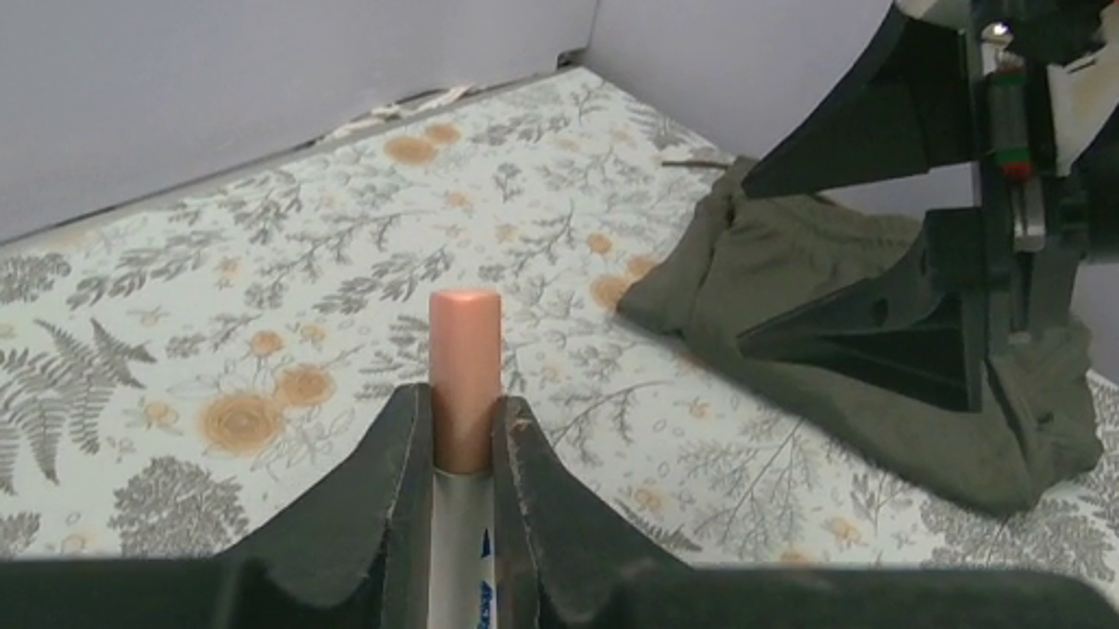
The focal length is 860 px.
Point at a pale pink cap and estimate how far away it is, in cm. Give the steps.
Pixel: (464, 349)
Opposite edges: (465, 290), (465, 473)
Apparent size = 473 − 290 = 183 px
Actual size ≈ 3.0 cm
Distance from the camera = focal length × actual size / apparent size = 860 × 3.0 / 183 = 14.1 cm
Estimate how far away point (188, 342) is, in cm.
46.8
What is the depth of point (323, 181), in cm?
60.5
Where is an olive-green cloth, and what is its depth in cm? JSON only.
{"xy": [863, 414], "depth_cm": 49.6}
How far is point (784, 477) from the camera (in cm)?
47.4
